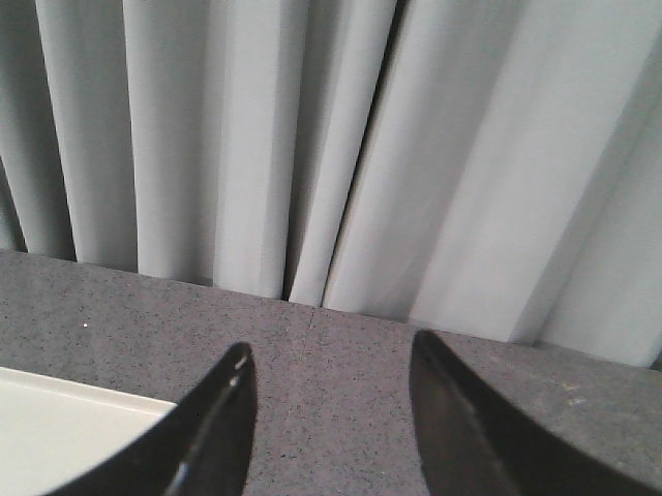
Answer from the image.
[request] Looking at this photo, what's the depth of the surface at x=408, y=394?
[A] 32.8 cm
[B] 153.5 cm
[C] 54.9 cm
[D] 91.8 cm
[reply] C
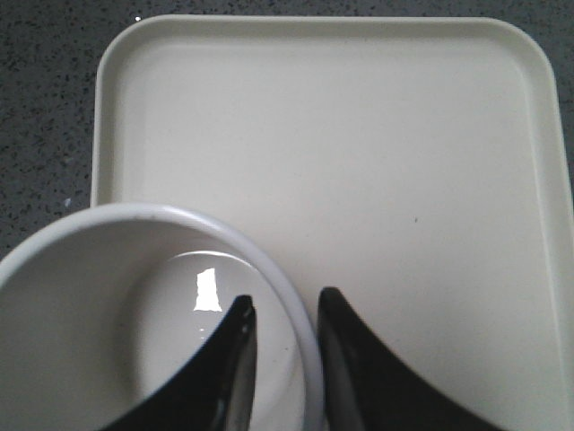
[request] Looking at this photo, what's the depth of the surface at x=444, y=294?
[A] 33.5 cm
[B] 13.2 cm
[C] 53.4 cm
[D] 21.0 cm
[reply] D
